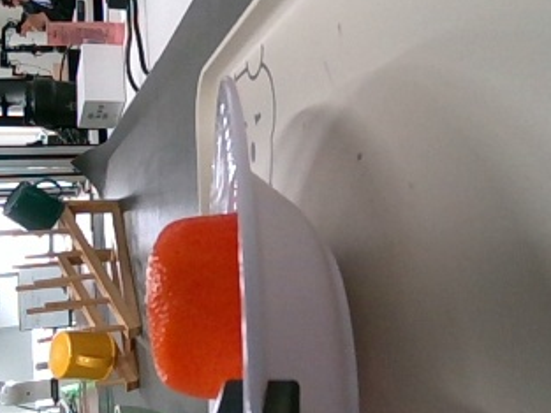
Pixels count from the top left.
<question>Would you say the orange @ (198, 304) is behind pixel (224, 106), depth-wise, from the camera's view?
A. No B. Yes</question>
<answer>A</answer>
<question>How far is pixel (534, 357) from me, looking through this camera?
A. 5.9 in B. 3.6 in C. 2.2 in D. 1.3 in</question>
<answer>A</answer>
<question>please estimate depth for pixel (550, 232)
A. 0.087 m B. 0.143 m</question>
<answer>B</answer>
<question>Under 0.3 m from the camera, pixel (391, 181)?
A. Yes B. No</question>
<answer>A</answer>
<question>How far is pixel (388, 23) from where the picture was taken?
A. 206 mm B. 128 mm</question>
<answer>A</answer>
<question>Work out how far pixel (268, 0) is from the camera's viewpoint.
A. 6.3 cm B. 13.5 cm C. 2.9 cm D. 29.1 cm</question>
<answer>D</answer>
